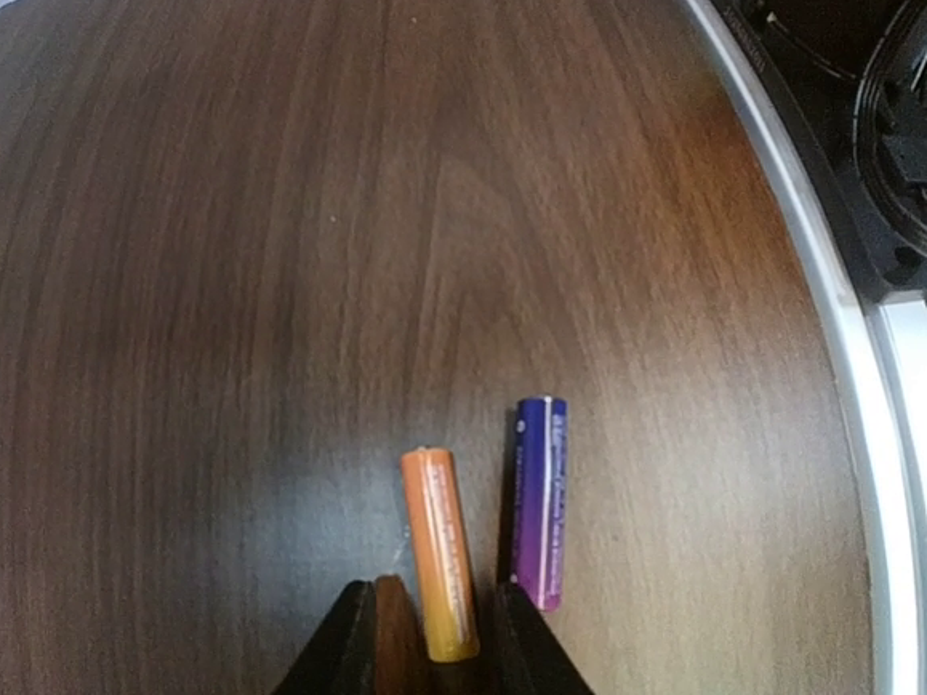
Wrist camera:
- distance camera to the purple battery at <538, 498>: 4 inches.
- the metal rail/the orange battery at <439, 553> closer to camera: The orange battery.
